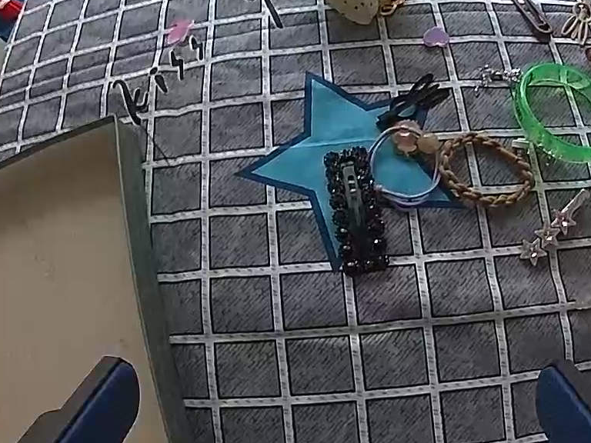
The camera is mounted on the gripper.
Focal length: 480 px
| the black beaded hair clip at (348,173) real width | 1.1 inches. |
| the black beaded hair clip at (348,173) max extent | 3.1 inches. |
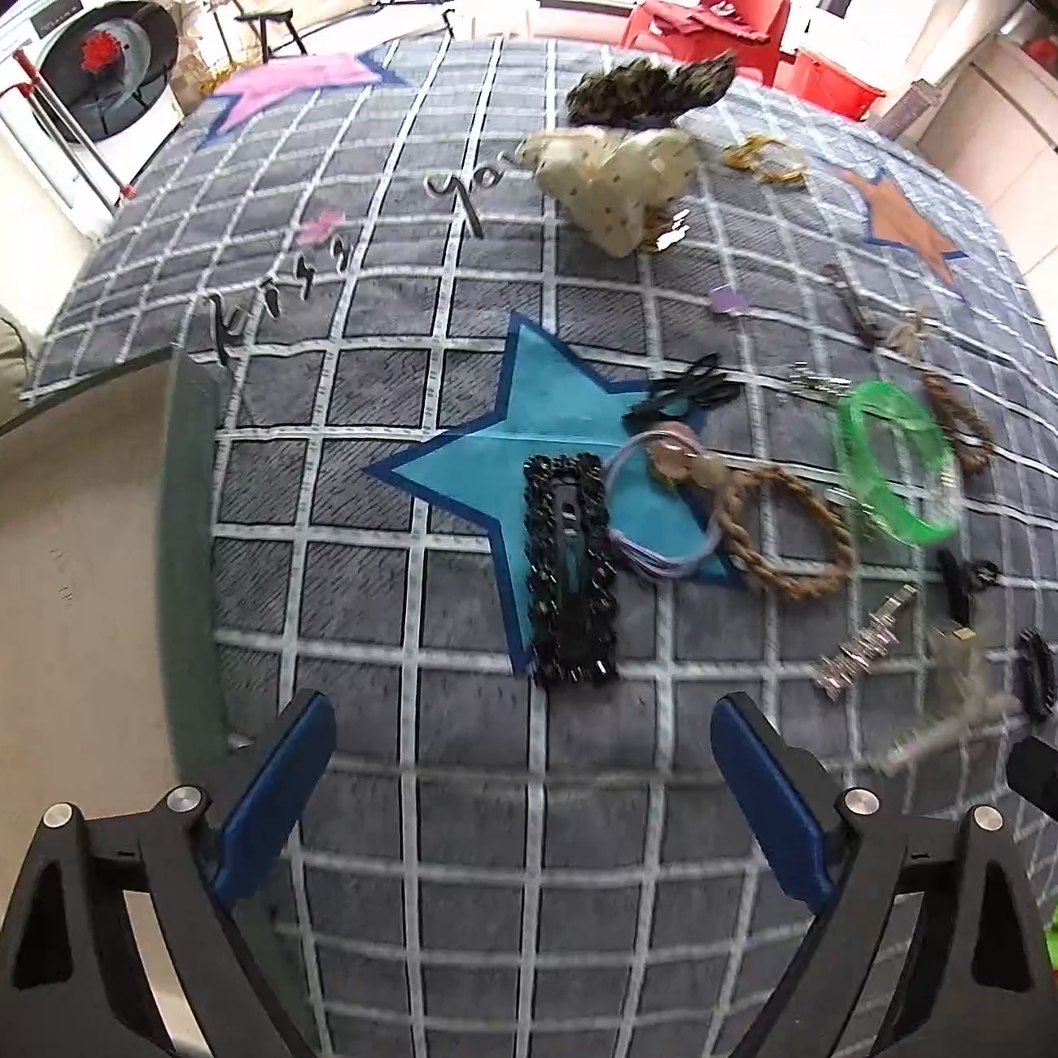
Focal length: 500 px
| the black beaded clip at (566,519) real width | 1.1 inches. |
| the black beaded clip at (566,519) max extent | 3.1 inches. |
